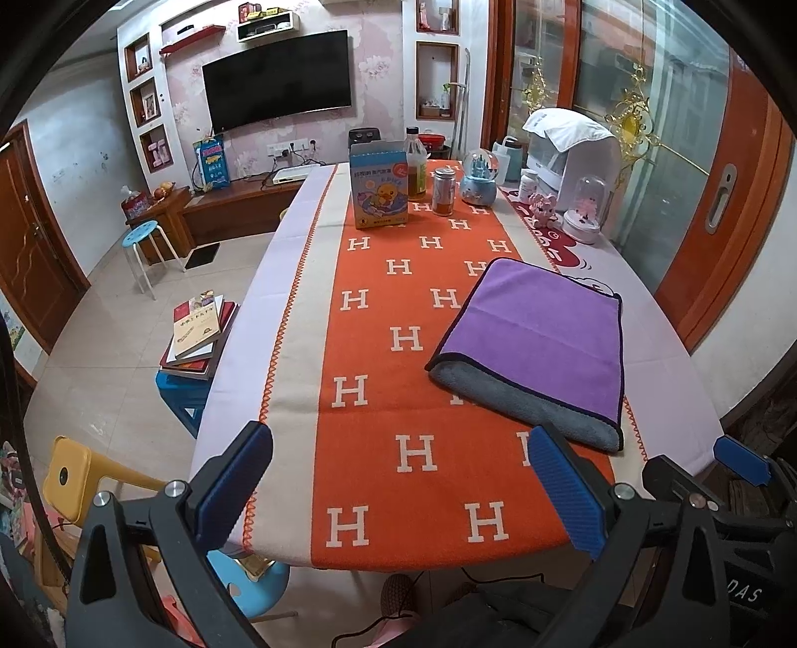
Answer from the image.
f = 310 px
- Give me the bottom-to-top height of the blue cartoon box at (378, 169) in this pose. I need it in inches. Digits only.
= 7.1
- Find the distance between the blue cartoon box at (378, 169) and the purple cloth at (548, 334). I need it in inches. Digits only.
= 17.7
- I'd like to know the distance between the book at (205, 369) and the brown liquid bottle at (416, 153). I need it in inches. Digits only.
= 29.7
